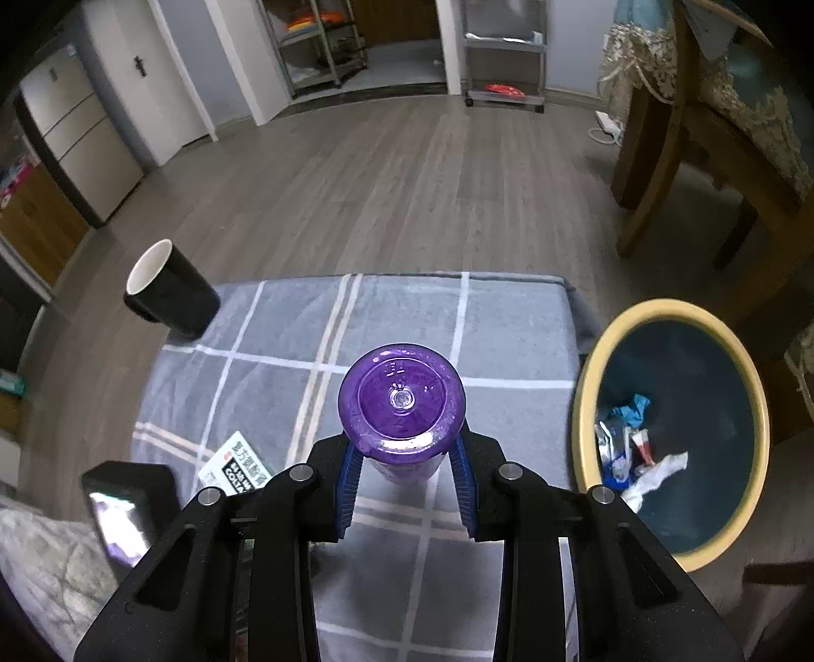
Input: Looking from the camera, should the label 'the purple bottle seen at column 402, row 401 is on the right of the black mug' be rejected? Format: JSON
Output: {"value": "no"}
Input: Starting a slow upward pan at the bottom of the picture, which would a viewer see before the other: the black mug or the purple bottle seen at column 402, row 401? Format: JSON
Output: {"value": "the purple bottle"}
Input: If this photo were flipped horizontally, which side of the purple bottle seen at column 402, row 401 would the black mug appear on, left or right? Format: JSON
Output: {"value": "right"}
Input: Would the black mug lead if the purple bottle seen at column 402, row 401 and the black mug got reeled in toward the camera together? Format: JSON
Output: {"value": "no"}
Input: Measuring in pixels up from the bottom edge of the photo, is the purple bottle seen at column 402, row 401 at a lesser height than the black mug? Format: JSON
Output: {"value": "yes"}
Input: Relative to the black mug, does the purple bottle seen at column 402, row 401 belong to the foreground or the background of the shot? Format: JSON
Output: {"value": "the foreground"}
